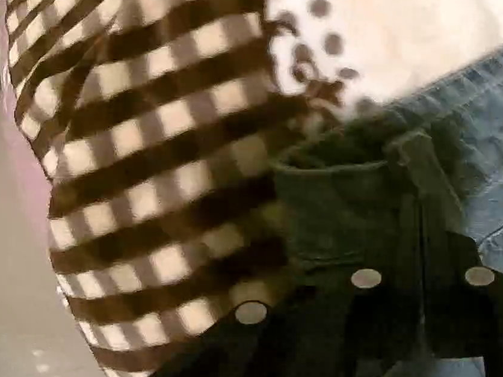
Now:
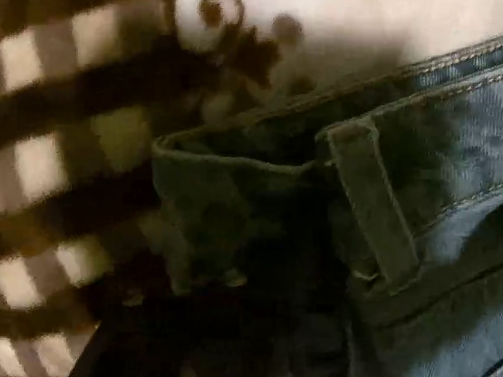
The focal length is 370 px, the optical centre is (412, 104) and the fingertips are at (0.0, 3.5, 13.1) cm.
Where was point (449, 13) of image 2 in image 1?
[452, 48]
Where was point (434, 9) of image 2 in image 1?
[441, 47]
